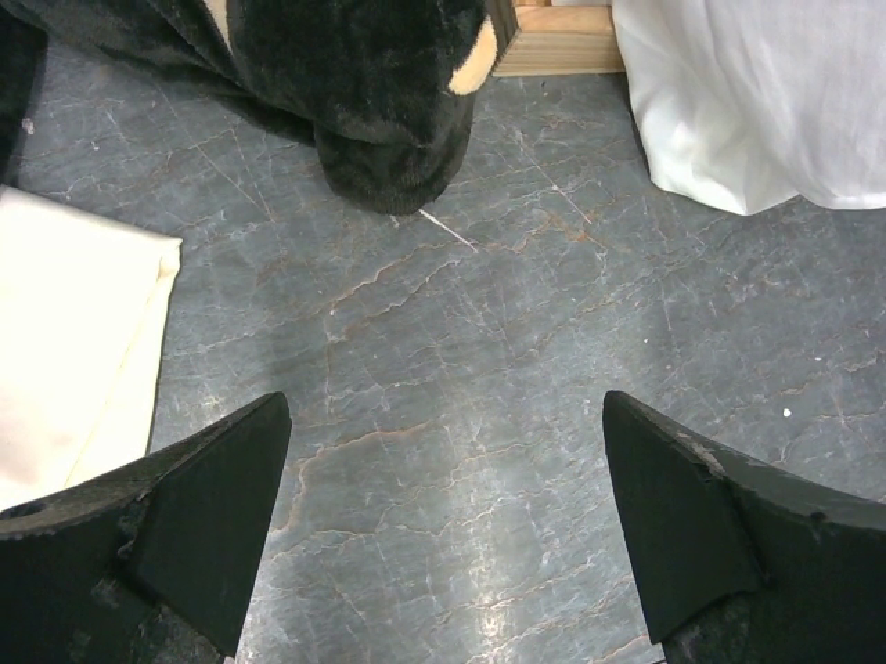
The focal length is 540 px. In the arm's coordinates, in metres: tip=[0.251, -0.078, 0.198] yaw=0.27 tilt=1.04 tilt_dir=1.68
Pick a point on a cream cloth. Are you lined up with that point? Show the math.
Cream cloth: pixel (87, 280)
Spot straight below the gripper: (363, 403)
Gap right in the picture: about -0.149 m
Gap up in the picture: about 0.066 m
Picture right, in the arm's axes = (cos(yaw), sin(yaw)) = (cos(0.27), sin(0.27)) = (0.964, 0.267)
Picture up, in the arm's axes = (-sin(yaw), cos(yaw)) = (-0.267, 0.964)
Move = gap right * picture right + gap up * picture up = -0.149 * (0.964, 0.267) + 0.066 * (-0.267, 0.964) = (-0.161, 0.024) m
Goal = tip + move = (0.251, -0.078) + (-0.161, 0.024) = (0.090, -0.054) m
Length of the move = sqrt((-0.161)^2 + 0.024^2) = 0.163 m
Lined up (within 0.02 m)? 0.163 >= 0.02, so no
